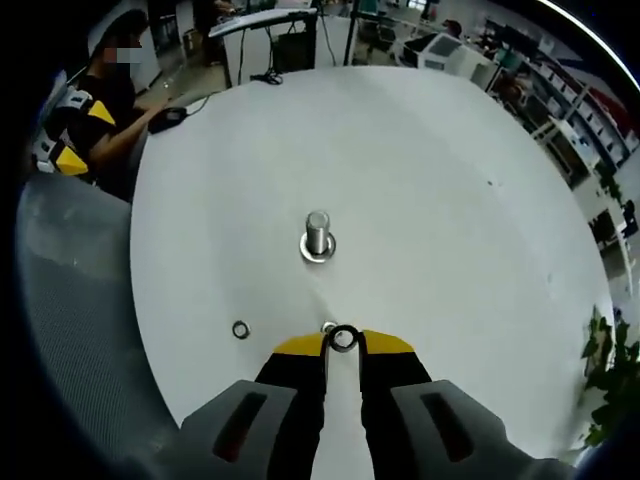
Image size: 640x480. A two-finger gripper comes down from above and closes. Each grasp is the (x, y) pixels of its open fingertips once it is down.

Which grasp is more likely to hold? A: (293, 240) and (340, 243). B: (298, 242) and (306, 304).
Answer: A

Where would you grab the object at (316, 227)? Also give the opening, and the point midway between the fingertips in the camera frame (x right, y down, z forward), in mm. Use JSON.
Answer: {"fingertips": [[294, 237], [339, 238]], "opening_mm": 41, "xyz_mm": [-17, 0, 187]}

